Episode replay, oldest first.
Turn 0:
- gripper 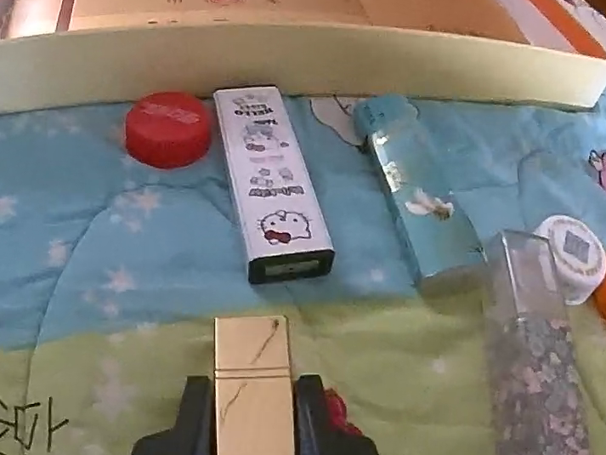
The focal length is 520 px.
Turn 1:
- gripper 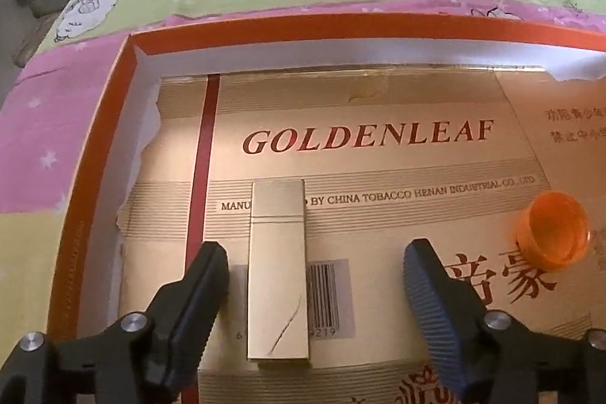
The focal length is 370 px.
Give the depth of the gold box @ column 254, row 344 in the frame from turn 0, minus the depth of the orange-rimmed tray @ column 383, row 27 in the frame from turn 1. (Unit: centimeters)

-4.4cm.

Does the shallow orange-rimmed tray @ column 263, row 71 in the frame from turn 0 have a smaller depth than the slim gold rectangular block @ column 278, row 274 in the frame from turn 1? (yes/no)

No.

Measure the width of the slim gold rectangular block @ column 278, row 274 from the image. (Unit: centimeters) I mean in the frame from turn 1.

1.7cm.

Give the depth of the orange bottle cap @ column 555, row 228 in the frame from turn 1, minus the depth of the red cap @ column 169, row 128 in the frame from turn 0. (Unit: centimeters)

-4.8cm.

